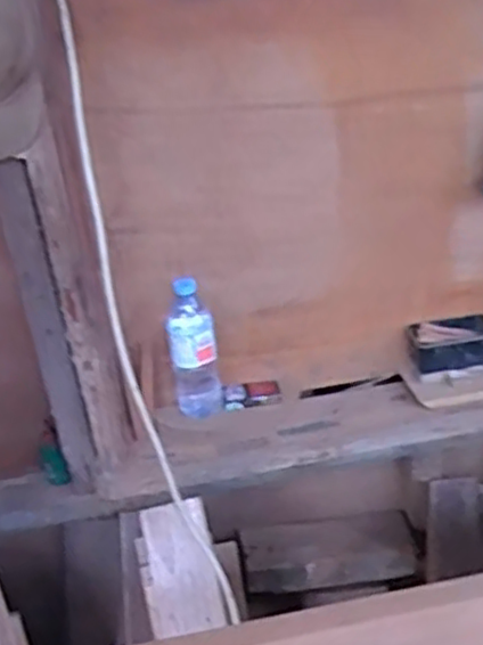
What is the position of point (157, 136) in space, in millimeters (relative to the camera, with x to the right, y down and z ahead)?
(-113, -253, 1089)

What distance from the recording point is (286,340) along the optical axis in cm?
128.9

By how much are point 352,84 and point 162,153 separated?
0.28 m

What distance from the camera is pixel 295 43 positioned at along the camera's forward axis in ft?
3.45

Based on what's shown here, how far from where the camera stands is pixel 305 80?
1.08 meters

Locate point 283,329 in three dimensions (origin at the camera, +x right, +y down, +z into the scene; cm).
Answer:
(6.9, 1.3, 128.3)

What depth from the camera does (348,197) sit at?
1.20m

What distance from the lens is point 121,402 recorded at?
1225mm

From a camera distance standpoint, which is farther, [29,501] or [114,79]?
[29,501]

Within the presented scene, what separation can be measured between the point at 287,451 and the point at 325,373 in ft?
0.55

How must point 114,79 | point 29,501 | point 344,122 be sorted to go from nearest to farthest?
1. point 114,79
2. point 344,122
3. point 29,501

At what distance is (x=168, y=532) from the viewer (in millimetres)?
1132

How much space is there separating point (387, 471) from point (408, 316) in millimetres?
264

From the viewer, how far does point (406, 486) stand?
133.1 centimetres

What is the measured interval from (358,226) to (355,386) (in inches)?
11.32

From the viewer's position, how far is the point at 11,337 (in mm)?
1149

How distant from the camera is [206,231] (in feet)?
3.86

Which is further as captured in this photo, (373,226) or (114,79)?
(373,226)

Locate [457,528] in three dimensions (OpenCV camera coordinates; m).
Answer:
(0.349, 0.332, 1.233)

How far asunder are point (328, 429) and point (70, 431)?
40.4cm

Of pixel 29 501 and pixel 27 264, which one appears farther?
pixel 29 501

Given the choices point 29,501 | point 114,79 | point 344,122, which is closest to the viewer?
point 114,79

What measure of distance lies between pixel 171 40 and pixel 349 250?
16.41 inches
